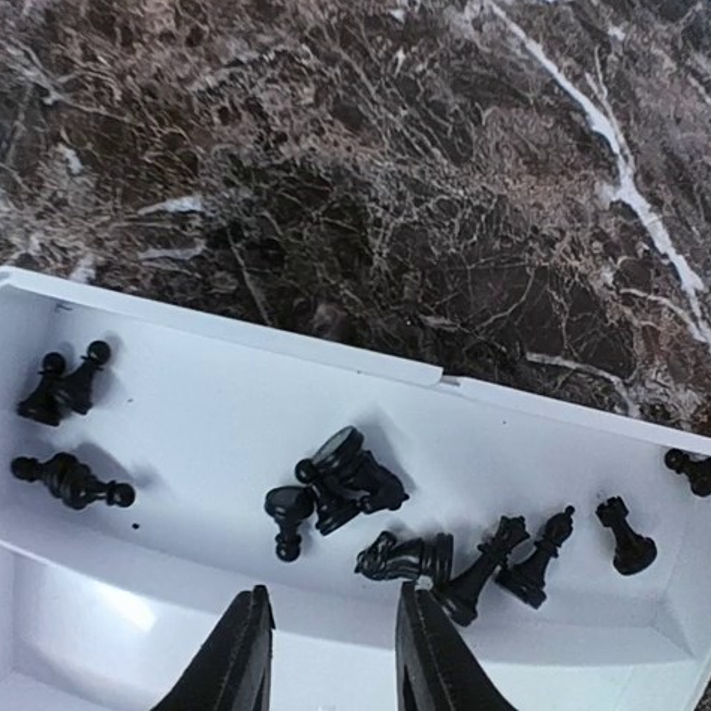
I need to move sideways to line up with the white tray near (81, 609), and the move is 94 mm to the left.
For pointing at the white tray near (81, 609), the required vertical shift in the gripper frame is down.
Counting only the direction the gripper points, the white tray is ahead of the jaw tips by 40 mm.
